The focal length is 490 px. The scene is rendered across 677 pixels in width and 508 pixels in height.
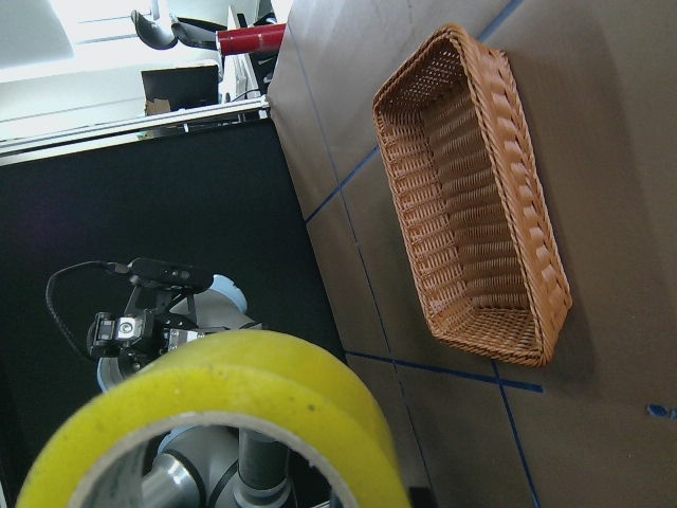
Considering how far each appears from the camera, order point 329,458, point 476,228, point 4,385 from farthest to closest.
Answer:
point 4,385
point 476,228
point 329,458

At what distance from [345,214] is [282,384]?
1.00 m

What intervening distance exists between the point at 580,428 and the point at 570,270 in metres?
0.19

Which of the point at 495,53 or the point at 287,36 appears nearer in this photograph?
the point at 495,53

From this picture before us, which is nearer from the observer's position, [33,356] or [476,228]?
[476,228]

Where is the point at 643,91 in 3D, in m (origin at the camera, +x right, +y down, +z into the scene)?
(0.230, -0.122, 0.369)

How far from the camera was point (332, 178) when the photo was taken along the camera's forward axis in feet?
3.65

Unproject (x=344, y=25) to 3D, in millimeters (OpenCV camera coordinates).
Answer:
(8, -389, 841)

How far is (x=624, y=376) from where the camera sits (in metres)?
0.46

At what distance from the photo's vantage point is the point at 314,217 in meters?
1.35

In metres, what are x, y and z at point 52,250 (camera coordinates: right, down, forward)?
(-0.772, -0.006, 1.311)

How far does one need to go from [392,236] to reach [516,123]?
0.42 metres

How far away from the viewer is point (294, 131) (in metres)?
1.31

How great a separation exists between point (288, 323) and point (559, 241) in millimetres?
1045

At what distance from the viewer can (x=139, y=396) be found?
0.11m

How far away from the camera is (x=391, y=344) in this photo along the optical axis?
103.9 centimetres

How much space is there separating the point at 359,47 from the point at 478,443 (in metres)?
0.67

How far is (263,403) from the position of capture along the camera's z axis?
105 mm

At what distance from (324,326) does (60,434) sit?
1371 mm

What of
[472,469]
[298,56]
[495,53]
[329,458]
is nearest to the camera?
[329,458]

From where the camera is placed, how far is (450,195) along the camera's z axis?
2.131ft

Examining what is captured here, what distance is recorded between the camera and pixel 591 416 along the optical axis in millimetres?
518

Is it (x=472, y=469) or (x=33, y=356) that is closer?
(x=472, y=469)
